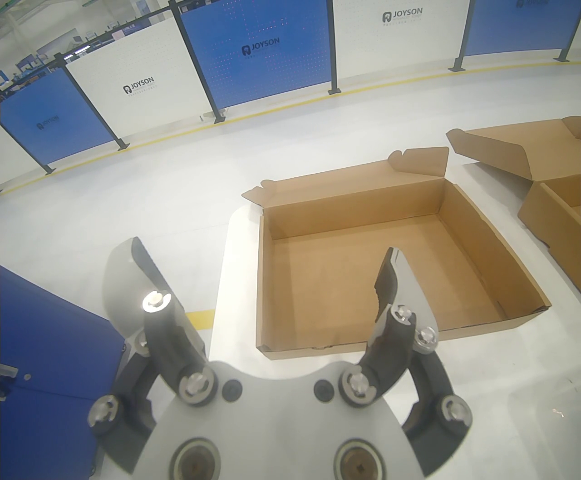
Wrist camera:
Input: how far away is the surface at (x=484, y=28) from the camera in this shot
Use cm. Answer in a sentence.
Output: Measured from the camera, the surface at (x=484, y=28) is 208.1 centimetres away.
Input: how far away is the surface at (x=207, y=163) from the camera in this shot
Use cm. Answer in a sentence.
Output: Measured from the camera, the surface at (x=207, y=163) is 221.2 centimetres away.
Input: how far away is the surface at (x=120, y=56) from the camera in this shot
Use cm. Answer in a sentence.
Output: Measured from the camera, the surface at (x=120, y=56) is 223.6 centimetres away.
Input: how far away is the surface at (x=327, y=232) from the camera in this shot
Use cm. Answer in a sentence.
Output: Measured from the camera, the surface at (x=327, y=232) is 40.6 centimetres away.
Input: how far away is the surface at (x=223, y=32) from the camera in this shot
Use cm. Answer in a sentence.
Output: Measured from the camera, the surface at (x=223, y=32) is 215.9 centimetres away.
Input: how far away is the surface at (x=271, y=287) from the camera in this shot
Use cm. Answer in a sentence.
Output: Measured from the camera, the surface at (x=271, y=287) is 33.6 centimetres away.
